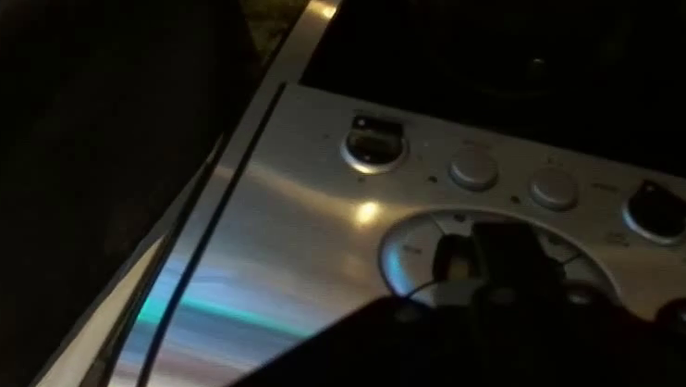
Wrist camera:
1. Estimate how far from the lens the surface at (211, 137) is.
48.2 cm
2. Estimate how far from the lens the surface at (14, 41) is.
38.0 cm
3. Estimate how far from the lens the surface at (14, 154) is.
38.6 cm
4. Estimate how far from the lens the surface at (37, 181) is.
39.5 cm
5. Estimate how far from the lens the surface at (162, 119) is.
45.0 cm
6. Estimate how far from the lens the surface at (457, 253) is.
17.8 cm
